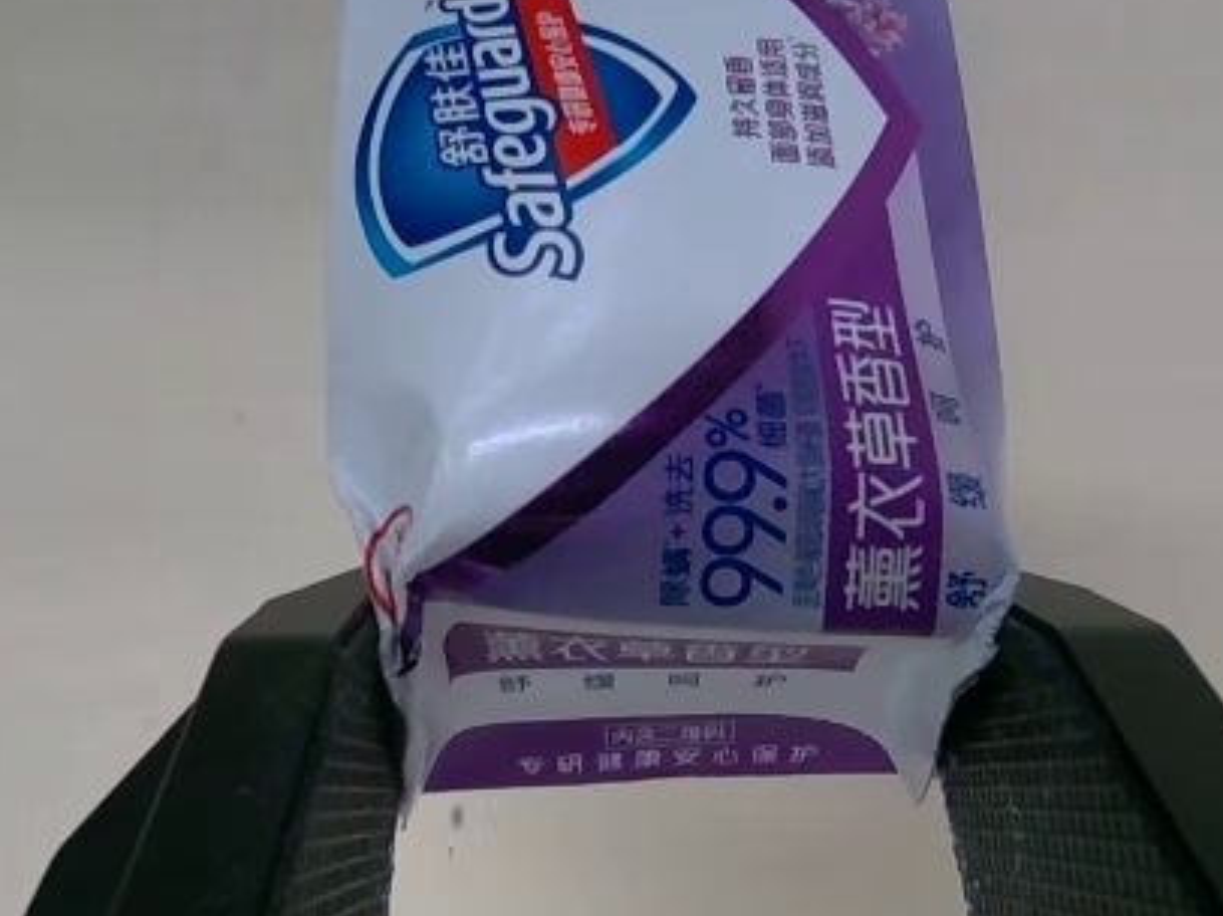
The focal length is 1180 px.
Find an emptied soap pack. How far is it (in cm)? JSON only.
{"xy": [670, 360], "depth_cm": 7.9}
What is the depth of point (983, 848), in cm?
9.0
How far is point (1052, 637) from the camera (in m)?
0.079
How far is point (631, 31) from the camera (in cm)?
9.4
